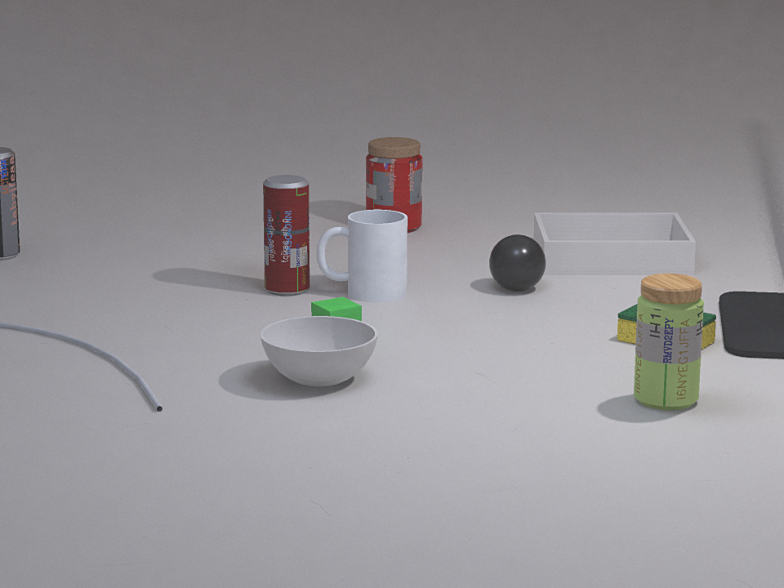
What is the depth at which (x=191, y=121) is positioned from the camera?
3238 millimetres

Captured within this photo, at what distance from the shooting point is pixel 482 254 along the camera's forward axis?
245.1 centimetres

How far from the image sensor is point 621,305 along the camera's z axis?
2241 millimetres

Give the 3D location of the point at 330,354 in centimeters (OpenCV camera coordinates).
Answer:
(-6.1, 5.9, 192.4)

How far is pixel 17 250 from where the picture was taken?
242.2 cm

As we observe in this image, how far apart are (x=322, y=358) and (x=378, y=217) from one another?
0.397 meters

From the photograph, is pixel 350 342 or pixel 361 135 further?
pixel 361 135

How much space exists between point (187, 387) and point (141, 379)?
48 millimetres

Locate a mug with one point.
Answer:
(371,255)

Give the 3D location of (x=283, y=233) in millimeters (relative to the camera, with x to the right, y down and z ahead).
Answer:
(-124, -69, 2246)

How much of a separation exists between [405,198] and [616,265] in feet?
1.040

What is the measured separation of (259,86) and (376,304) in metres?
1.377

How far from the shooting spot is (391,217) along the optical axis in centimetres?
228.3

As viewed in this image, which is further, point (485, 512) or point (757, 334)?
point (757, 334)

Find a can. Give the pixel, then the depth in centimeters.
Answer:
(286, 234), 224.6 centimeters

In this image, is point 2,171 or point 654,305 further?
point 2,171

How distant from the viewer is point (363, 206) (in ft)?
8.815

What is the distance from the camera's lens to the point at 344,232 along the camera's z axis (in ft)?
7.384

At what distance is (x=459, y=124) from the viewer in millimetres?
3223
